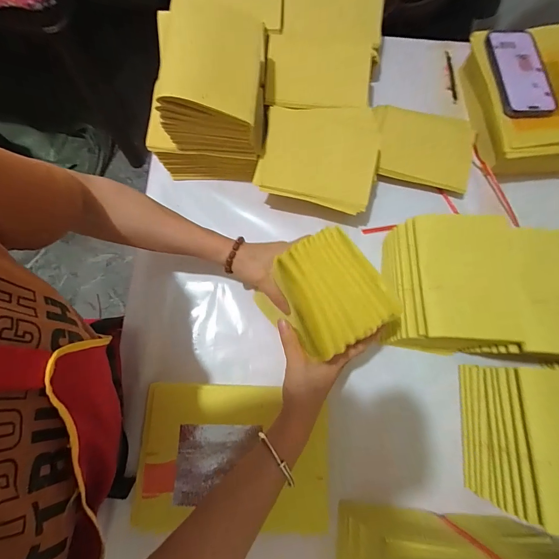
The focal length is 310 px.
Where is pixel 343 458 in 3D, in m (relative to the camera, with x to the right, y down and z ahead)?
(0.088, 0.246, 0.424)

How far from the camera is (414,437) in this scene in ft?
1.402

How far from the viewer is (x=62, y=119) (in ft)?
4.627

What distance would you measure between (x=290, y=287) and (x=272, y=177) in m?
0.215

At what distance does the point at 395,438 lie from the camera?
1.413 feet

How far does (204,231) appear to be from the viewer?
0.398 metres

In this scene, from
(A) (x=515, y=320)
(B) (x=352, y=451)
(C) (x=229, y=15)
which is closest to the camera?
(A) (x=515, y=320)

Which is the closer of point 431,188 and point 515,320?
point 515,320

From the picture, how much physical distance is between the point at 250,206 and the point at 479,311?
1.198 ft

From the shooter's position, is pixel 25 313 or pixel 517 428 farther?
pixel 517 428

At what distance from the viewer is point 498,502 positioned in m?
0.369

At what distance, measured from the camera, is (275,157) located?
456mm

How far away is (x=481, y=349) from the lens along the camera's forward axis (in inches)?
16.36

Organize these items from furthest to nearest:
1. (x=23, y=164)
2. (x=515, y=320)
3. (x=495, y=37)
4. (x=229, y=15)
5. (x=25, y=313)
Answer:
1. (x=229, y=15)
2. (x=495, y=37)
3. (x=515, y=320)
4. (x=23, y=164)
5. (x=25, y=313)

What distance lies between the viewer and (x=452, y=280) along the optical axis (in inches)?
14.70

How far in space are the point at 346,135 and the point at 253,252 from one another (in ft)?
0.796

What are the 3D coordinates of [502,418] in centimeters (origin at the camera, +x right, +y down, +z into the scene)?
(27.5, 17.1, 38.0)

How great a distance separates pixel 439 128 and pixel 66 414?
624mm

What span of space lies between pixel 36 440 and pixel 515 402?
47.0cm

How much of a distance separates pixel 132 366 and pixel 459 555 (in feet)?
1.436

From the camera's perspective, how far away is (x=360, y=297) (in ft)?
1.028

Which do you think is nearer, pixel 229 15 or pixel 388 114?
pixel 388 114

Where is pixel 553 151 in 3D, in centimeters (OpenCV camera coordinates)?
(42.2, -19.8, 47.2)
